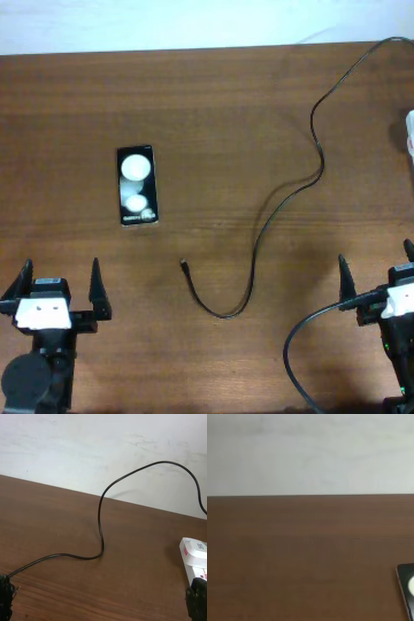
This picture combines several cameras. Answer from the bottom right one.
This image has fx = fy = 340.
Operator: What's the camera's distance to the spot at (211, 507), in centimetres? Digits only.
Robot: 62.9
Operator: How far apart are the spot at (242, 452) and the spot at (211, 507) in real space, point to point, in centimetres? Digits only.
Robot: 11.2
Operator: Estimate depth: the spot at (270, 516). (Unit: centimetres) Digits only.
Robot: 58.0
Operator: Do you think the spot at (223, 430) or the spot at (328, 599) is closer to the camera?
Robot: spot at (328, 599)
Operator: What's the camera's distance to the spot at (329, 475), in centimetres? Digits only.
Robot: 62.6
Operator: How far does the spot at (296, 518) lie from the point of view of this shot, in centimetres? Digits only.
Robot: 56.1
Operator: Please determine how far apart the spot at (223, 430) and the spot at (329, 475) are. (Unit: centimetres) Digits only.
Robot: 19.7
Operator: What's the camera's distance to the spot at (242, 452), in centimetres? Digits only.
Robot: 63.1
